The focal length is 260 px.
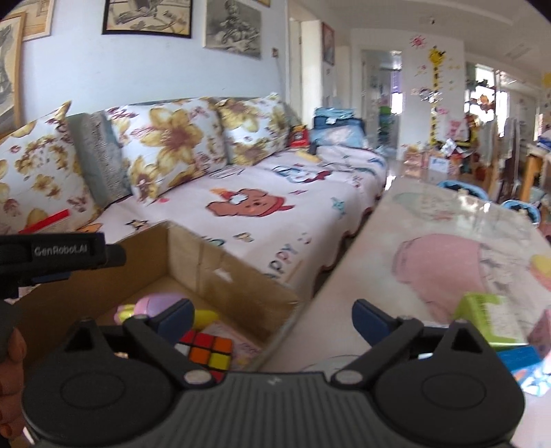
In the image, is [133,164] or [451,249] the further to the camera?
[133,164]

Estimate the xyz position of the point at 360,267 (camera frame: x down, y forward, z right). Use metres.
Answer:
(0.036, 0.346, 0.120)

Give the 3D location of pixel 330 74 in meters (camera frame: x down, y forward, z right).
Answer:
(-1.934, 2.466, 0.650)

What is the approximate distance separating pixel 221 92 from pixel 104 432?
154.6cm

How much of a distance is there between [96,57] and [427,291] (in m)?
1.231

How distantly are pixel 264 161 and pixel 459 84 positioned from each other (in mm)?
3444

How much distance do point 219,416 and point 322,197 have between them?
0.797 metres

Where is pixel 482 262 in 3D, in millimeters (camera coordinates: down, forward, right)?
(36, 342, 366)

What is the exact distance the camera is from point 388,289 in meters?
0.301

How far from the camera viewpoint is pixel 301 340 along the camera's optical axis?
239mm

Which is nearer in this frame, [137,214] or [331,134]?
[137,214]

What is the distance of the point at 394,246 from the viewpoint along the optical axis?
0.399 meters

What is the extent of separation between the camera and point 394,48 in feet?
8.657

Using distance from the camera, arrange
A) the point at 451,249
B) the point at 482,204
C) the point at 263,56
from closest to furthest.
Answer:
the point at 451,249 → the point at 482,204 → the point at 263,56

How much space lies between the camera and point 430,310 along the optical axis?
26.2 cm

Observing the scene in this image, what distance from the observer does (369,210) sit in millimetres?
1002

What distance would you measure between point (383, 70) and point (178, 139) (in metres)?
4.394

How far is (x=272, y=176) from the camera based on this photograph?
1034 mm

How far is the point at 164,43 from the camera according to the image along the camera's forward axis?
2.789 ft

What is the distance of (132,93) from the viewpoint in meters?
0.832

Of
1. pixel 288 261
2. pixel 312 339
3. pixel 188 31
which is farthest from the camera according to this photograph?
pixel 188 31

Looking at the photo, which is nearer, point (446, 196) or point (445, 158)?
point (446, 196)

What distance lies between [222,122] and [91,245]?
1.116 metres
